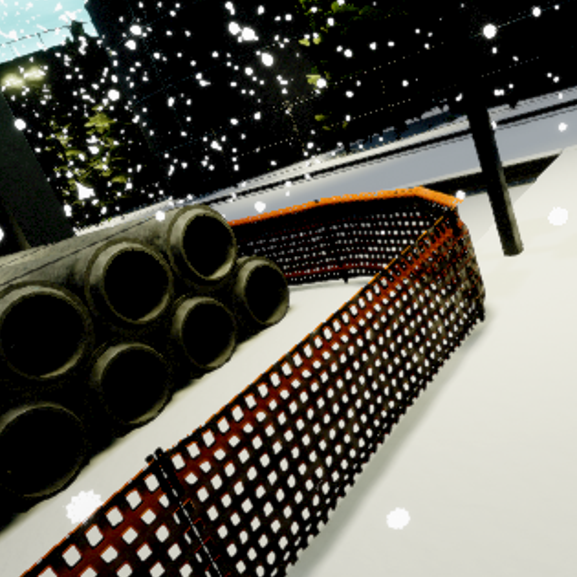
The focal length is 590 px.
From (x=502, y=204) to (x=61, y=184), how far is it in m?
46.0

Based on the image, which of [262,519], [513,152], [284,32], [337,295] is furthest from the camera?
[284,32]

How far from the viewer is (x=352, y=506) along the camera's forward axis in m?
3.54

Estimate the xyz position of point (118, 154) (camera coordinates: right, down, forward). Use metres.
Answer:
(-11.31, -9.12, 42.84)

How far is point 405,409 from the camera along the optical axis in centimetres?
426

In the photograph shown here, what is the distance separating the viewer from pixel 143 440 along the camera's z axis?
608cm

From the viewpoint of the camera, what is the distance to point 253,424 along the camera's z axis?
3.12 m

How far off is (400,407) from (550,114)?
52.3 feet

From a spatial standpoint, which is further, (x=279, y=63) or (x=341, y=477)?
(x=279, y=63)

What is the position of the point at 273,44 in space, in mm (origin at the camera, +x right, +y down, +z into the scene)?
(-541, -12769, 31687)

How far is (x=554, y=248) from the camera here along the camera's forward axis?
6219mm

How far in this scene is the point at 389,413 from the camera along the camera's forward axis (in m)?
4.02

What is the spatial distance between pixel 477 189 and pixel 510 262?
6725mm

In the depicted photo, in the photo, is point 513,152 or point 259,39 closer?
point 513,152

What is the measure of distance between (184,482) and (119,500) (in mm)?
300

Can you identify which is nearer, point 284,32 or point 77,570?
point 77,570

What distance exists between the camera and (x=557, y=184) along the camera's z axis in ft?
28.5

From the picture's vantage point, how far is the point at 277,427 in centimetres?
321

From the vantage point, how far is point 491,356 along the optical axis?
179 inches

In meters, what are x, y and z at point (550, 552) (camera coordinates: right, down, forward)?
(1.26, 1.27, 2.62)

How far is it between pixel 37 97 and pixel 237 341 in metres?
42.0

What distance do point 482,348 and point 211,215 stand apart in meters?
3.90

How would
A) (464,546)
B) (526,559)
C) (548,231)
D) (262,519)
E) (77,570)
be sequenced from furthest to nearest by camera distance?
(548,231) > (262,519) > (464,546) > (526,559) > (77,570)
